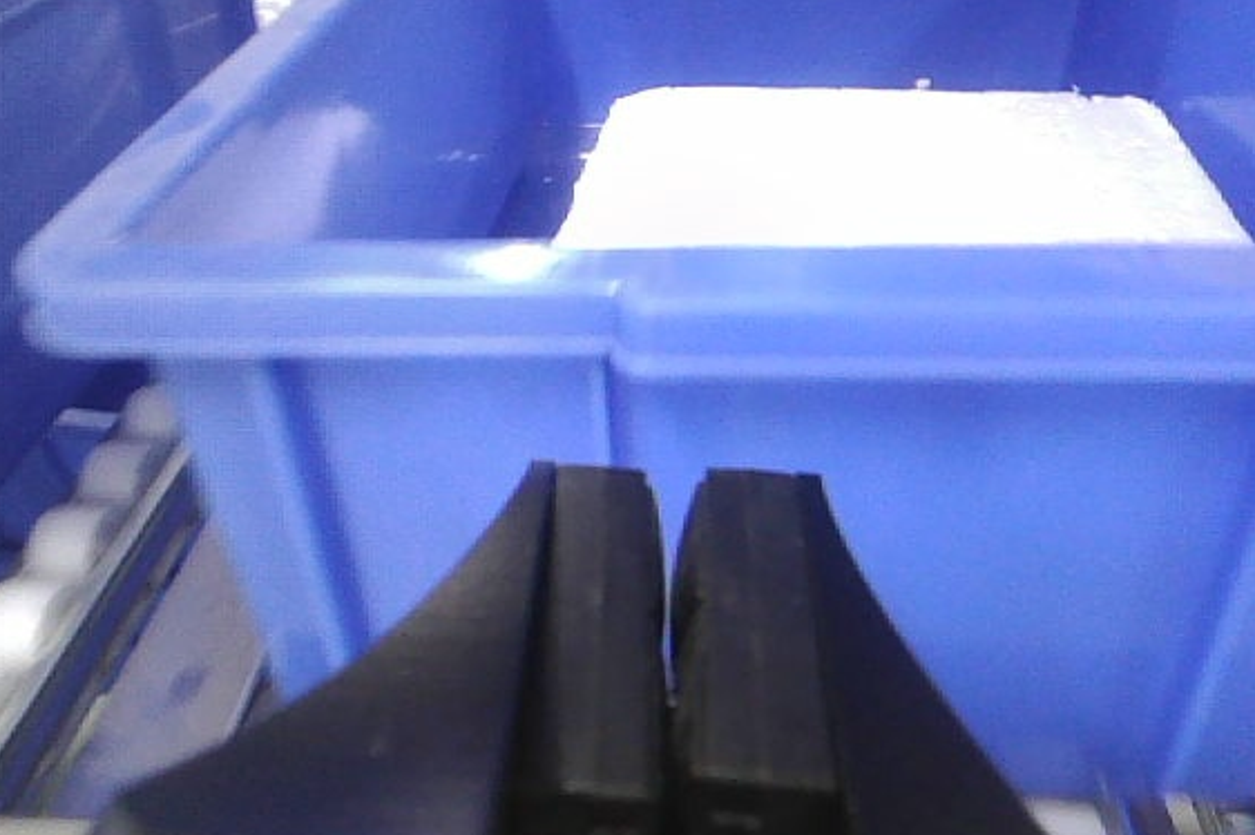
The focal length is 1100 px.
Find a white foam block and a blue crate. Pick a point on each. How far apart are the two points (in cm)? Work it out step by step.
White foam block: at (901, 173), depth: about 43.2 cm
Blue crate: at (691, 373), depth: about 19.2 cm
Difference across the image: about 11.3 cm
Depth difference = 43.2 - 19.2 = 24.0 cm
Straight-line distance = sqrt(difference across the image^2 + depth difference^2) = sqrt(11.3^2 + 24.0^2) = 26.5 cm
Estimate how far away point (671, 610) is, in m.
0.10
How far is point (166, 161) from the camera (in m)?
0.24
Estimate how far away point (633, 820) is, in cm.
7.5
